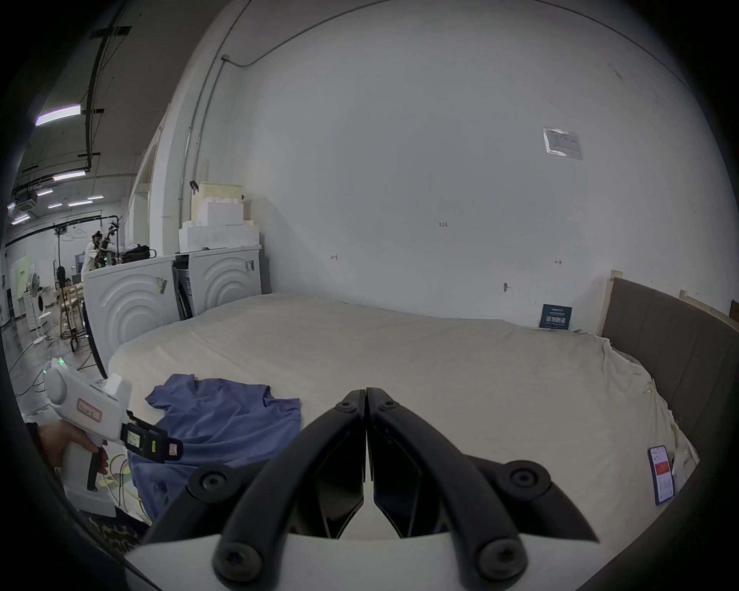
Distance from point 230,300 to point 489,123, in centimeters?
184.3 cm
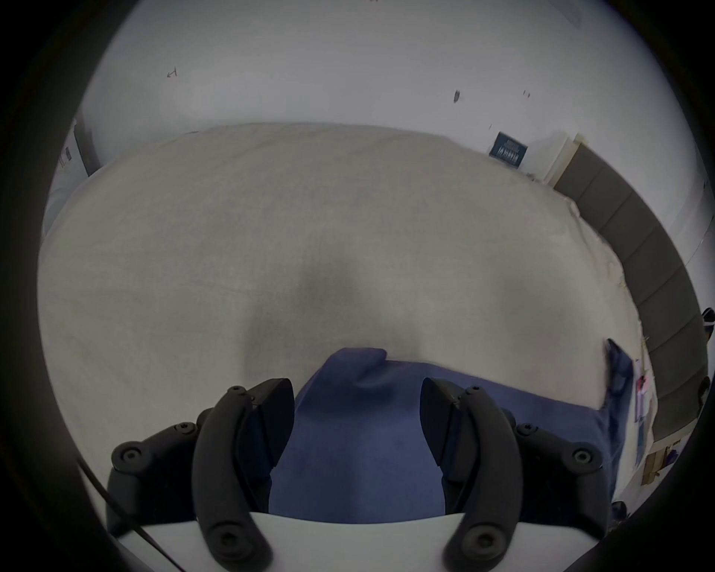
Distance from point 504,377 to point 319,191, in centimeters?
29.0 cm
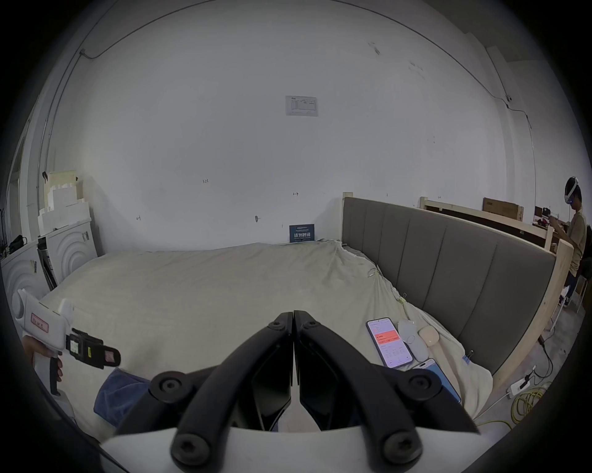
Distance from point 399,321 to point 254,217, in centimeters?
102.5 cm
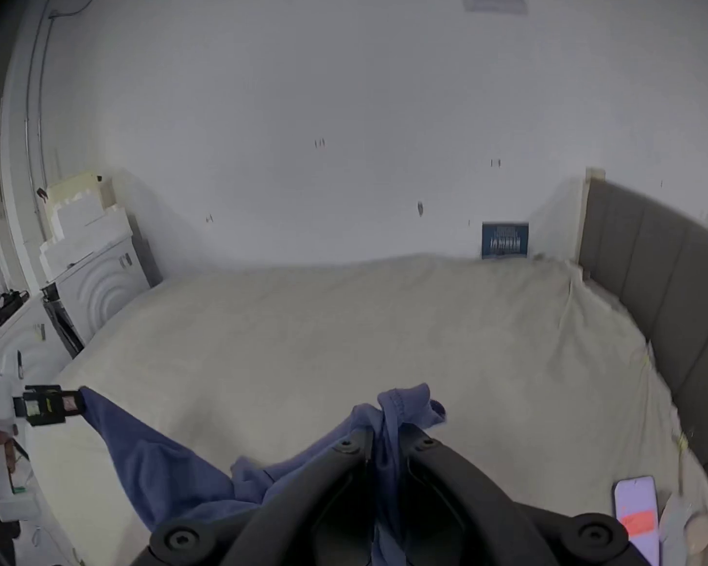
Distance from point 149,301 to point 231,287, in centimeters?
50.2 cm
